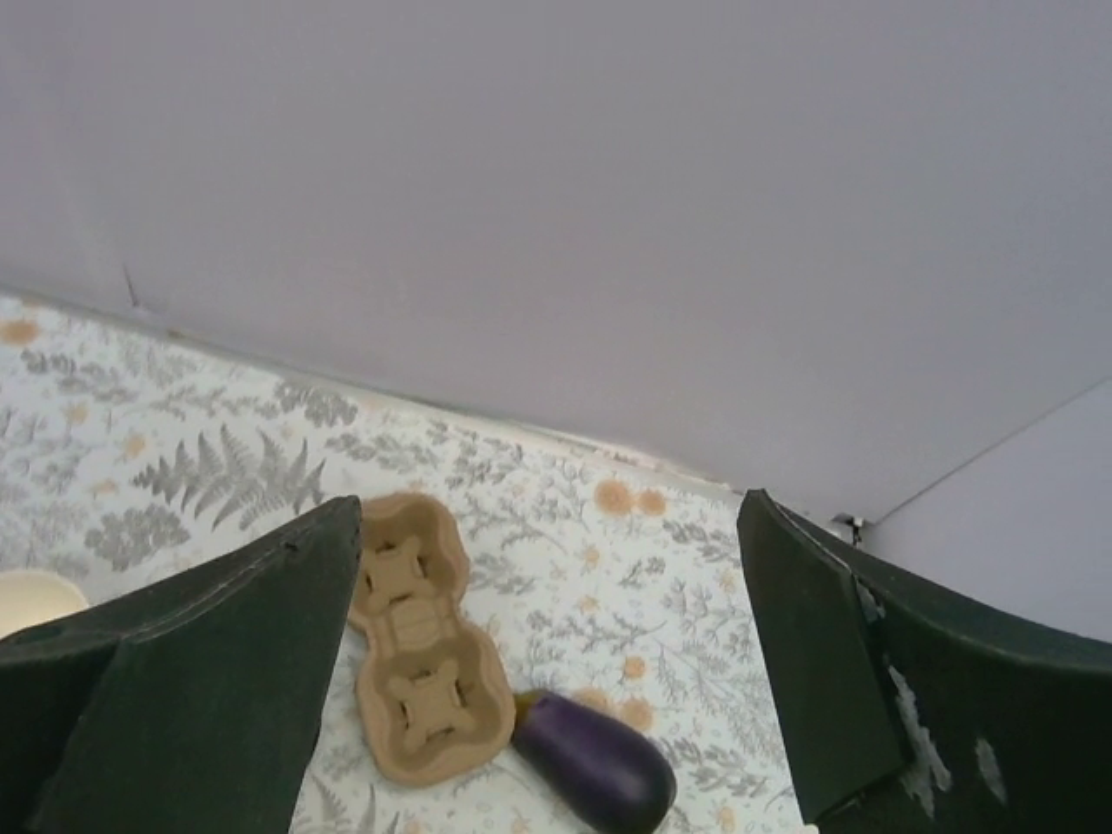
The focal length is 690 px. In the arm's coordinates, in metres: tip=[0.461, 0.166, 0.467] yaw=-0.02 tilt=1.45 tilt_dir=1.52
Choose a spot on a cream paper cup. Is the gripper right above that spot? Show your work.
Cream paper cup: pixel (37, 598)
Spot straight below the gripper: (422, 752)
Error right in the image ≈ -0.259 m
Error up in the image ≈ 0.074 m
Image right, in the arm's axes = (cos(yaw), sin(yaw)) = (cos(-0.02), sin(-0.02)) = (1.000, -0.020)
Image up, in the arm's axes = (-sin(yaw), cos(yaw)) = (0.020, 1.000)
Move = error right × image right + error up × image up = -0.259 × (1.000, -0.020) + 0.074 × (0.020, 1.000) = (-0.258, 0.079) m
Goal = tip + move = (0.461, 0.166) + (-0.258, 0.079) = (0.203, 0.245) m
Length of the move = √((-0.258)² + 0.079²) = 0.270 m
Lined up (within 0.02 m)? 0.270 ≥ 0.02, so no
